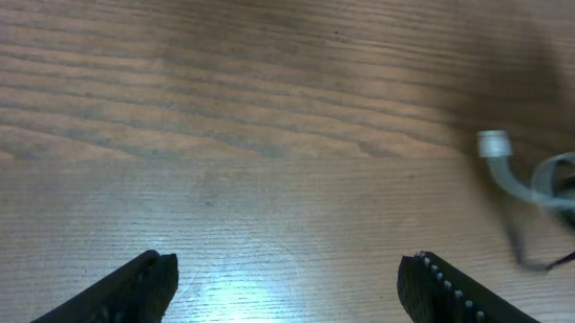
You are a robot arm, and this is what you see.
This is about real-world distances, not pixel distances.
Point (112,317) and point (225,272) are 19.2 centimeters apart.
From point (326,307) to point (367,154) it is 12.8 centimeters.
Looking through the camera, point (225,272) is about 25.7 centimeters away.
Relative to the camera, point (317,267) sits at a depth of 27.3 centimeters.
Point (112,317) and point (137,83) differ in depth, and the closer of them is point (112,317).
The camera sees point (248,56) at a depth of 25.0 centimeters.
